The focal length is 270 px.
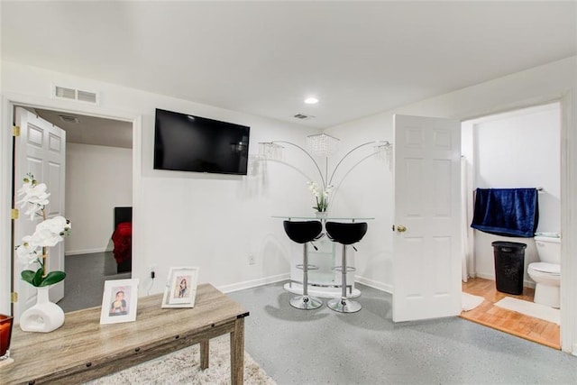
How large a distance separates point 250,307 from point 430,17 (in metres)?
3.08

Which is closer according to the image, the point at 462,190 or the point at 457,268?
the point at 457,268

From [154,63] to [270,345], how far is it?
2.62 metres

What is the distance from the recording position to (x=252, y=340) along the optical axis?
2316mm

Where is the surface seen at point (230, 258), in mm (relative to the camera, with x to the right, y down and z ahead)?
(-778, 881, 3559)

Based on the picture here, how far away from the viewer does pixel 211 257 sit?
11.2 ft

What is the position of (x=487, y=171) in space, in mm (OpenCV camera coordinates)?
(3023, -315, 4043)

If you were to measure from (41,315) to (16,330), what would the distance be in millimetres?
153

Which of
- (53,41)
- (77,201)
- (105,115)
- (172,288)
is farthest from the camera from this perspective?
(77,201)

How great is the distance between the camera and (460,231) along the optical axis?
2848 mm

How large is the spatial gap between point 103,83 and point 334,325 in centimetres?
336

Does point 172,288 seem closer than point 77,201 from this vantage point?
Yes

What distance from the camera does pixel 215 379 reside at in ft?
5.91

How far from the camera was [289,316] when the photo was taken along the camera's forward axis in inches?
109

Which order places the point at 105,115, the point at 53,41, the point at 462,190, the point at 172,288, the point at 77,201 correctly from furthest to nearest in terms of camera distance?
the point at 77,201, the point at 462,190, the point at 105,115, the point at 53,41, the point at 172,288

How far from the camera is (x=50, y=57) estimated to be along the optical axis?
2225 millimetres

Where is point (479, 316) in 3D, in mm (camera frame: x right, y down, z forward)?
(2000, 1296, 2789)

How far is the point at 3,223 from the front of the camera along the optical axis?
2.32m

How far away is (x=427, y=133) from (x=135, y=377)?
129 inches

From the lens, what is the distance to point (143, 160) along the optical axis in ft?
9.77

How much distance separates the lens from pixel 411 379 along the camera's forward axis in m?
1.82

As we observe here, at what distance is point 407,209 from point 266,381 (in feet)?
6.52

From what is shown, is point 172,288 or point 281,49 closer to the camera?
point 172,288
